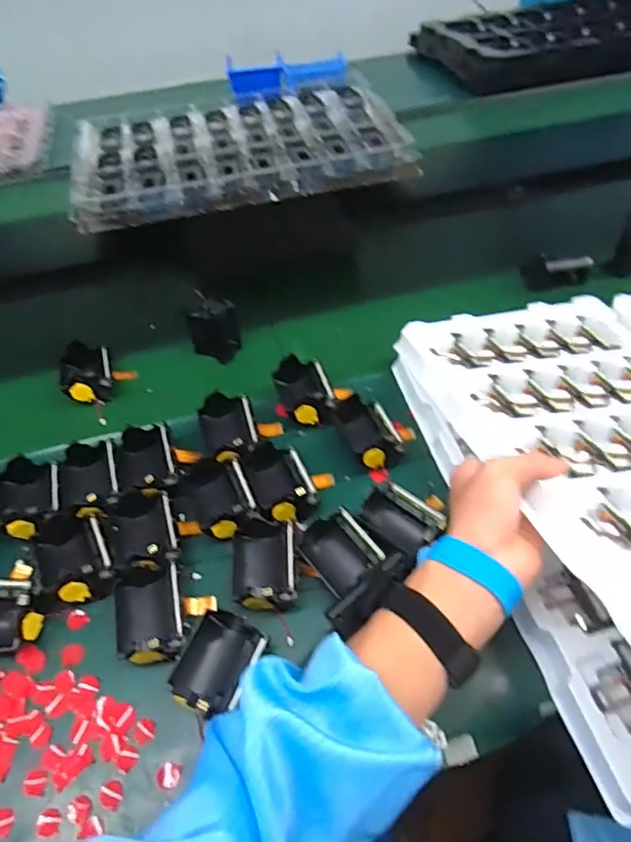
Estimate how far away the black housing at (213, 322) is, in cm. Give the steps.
Opposite edges: (221, 299), (221, 364)
Actual size ≈ 7.4 cm
Apparent size = 364 - 299 = 65 px
Focal length ≈ 540 px
Depth = focal length × actual size / apparent size = 540 × 7.4 / 65 = 61.5 cm
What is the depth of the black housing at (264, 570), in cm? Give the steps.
Opposite edges: (262, 519), (262, 611)
Actual size ≈ 7.7 cm
Apparent size = 611 - 519 = 92 px
Depth = focal length × actual size / apparent size = 540 × 7.7 / 92 = 45.2 cm
